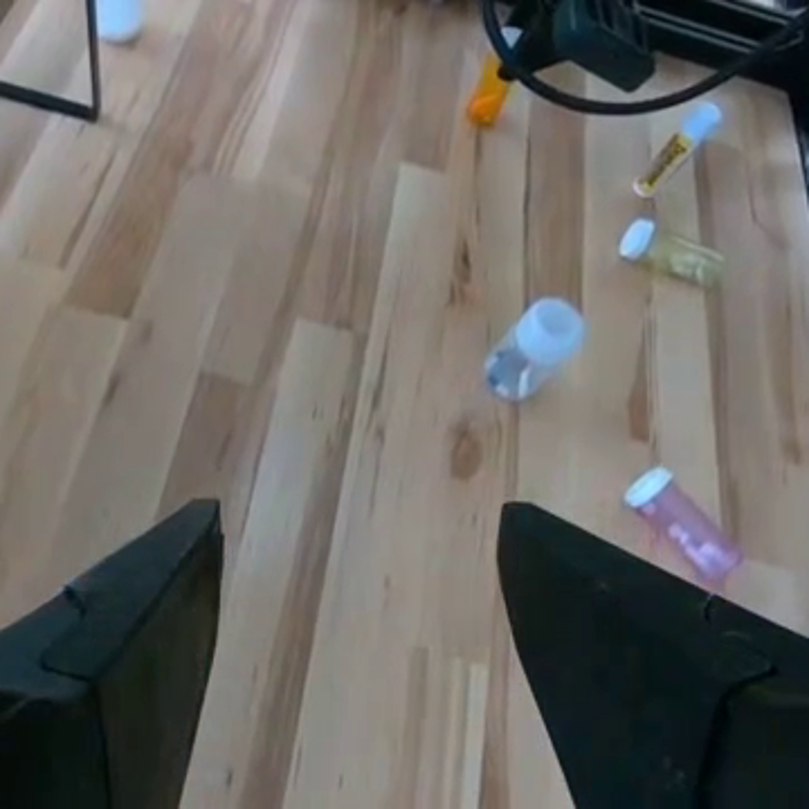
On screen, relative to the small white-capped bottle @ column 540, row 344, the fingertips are lower.
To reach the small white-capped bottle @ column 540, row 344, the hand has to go right.
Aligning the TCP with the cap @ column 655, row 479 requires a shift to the right.
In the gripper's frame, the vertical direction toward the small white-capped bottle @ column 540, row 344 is down.
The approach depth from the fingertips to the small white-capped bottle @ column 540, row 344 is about 27.3 cm.
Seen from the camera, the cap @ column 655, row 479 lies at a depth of 39.9 cm.
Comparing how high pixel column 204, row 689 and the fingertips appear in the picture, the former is lower.
